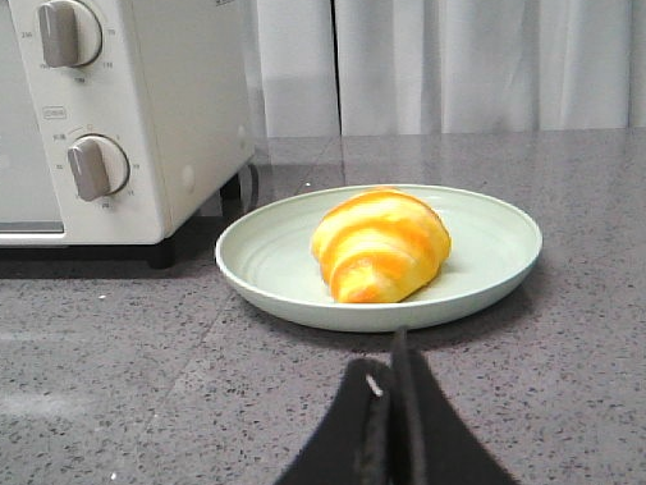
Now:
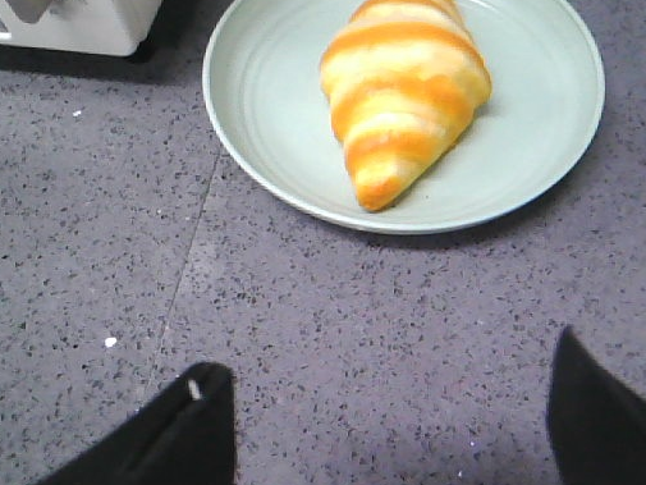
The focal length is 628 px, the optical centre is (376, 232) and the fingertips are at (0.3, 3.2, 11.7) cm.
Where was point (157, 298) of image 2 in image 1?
[150, 397]
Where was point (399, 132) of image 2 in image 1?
[375, 252]
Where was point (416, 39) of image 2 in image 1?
[385, 197]
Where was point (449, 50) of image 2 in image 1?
[411, 204]
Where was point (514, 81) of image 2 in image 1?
[473, 257]
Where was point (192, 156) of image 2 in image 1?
[198, 312]
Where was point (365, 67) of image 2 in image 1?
[346, 219]
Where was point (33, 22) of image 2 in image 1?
[90, 201]
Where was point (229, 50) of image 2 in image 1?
[238, 244]
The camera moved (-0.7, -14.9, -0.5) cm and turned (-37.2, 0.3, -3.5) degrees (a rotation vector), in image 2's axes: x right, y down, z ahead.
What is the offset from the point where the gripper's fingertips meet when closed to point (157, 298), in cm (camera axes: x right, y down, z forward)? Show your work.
Match in image 1: (150, 397)
Lens distortion: small
Without the rotation = (150, 397) rotated by (37.2, -0.3, 3.5) degrees = (137, -44)
Disparity in y = -44 − 298 = -342 px
Pixels from centre = -44 − 232 = -276 px
Depth = (focal length × move down − pixels from centre × move ahead) / disparity = (628 × (-14.9) − (-276) × (-0.5)) / (-342) = (-9357.2 − 138) / (-342) = -9495.2 / (-342) = 27.8 cm
Right of the camera = (x − centre x) × depth / focal length = (157 − 376) × 27.8 / 628 = -9.7 cm
Down from the camera = (y − centre y) × depth / focal length = (298 − 232) × 27.8 / 628 = 2.9 cm
Offset = (right, down, depth) − fingertips = (-9.7, 2.9, 27.8) − (0.3, 3.2, 11.7) = (-10.0, -0.3, 16.1) cm
Between the fingers? no
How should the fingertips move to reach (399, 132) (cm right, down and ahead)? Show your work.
Match in image 1: (375, 252)
Lens distortion: small
Without the rotation = (375, 252) rotated by (37.2, -0.3, 3.5) degrees = (384, -214)
Disparity in y = -214 − 132 = -346 px
Pixels from centre = -214 − 232 = -446 px
Depth = (focal length × move down − pixels from centre × move ahead) / disparity = (628 × (-14.9) − (-446) × (-0.5)) / (-346) = (-9357.2 − 223) / (-346) = -9580.2 / (-346) = 27.7 cm
Right of the camera = (x − centre x) × depth / focal length = (399 − 376) × 27.7 / 628 = 1.0 cm
Down from the camera = (y − centre y) × depth / focal length = (132 − 232) × 27.7 / 628 = -4.4 cm
Offset = (right, down, depth) − fingertips = (1.0, -4.4, 27.7) − (0.3, 3.2, 11.7) = (0.7, -7.6, 16.0) cm
Between the fingers? no
